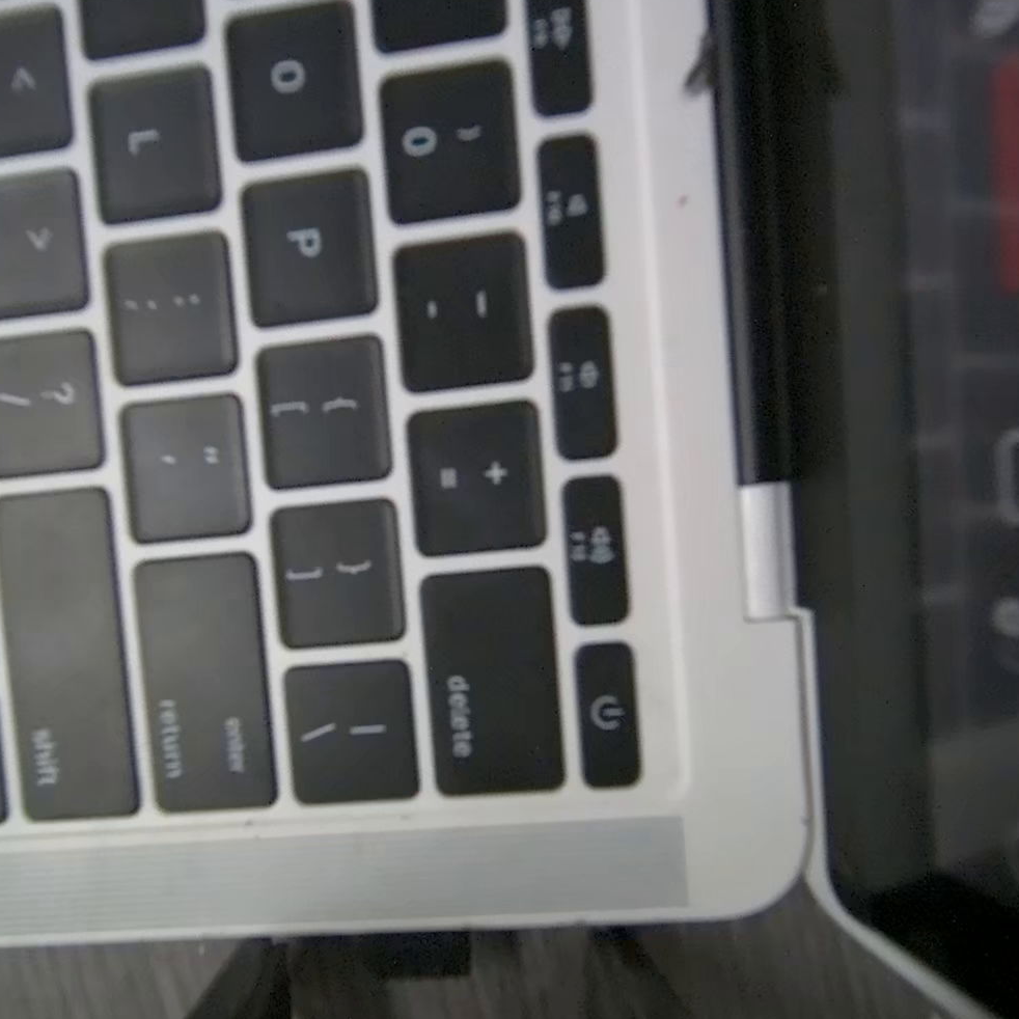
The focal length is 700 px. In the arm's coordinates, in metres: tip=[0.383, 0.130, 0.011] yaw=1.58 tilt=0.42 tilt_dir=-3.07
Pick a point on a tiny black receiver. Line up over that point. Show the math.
Tiny black receiver: pixel (416, 958)
Where the gripper would land: (452, 961)
Error right in the picture ≈ -0.005 m
Error up in the picture ≈ 0.003 m
Picture right, in the arm's axes = (cos(yaw), sin(yaw)) = (cos(1.58), sin(1.58)) = (-0.009, 1.000)
Picture up, in the arm's axes = (-sin(yaw), cos(yaw)) = (-1.000, -0.009)
Move = error right × picture right + error up × picture up = -0.005 × (-0.009, 1.000) + 0.003 × (-1.000, -0.009) = (-0.003, -0.005) m
Goal = tip + move = (0.383, 0.130) + (-0.003, -0.005) = (0.380, 0.125) m
Length of the move = √((-0.003)² + (-0.005)²) = 0.006 m
Lined up already (within 0.02 m)? 0.006 < 0.02, so yes
